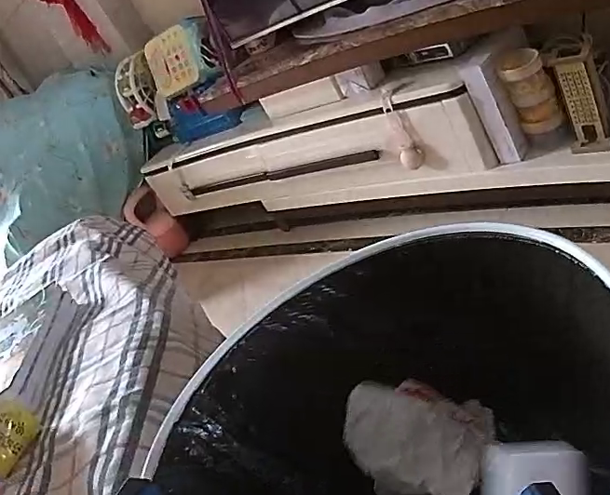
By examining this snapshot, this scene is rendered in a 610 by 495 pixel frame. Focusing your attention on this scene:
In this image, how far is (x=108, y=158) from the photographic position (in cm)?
180.2

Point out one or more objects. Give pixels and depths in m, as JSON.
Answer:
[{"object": "crumpled white tissue", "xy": [419, 447], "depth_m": 0.265}]

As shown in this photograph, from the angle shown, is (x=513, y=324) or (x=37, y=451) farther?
(x=37, y=451)

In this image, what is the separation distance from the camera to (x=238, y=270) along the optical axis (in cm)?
156.5

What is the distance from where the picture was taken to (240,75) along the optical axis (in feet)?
4.673

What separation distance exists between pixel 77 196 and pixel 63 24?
0.739 meters

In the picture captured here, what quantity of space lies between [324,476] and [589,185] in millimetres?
923

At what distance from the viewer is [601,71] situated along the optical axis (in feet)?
3.264

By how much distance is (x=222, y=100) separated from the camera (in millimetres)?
1405

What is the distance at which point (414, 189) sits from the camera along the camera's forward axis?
1222mm

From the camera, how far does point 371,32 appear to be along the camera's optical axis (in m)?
1.109

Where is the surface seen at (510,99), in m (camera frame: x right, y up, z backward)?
(0.386, 0.293, -1.021)

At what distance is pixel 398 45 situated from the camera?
41.69 inches

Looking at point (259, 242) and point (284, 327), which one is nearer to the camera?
point (284, 327)

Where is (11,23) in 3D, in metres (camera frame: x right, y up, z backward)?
(-1.354, 1.087, -2.276)

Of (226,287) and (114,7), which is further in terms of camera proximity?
(114,7)

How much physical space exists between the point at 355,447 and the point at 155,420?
0.113m

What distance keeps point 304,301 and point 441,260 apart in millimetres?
68
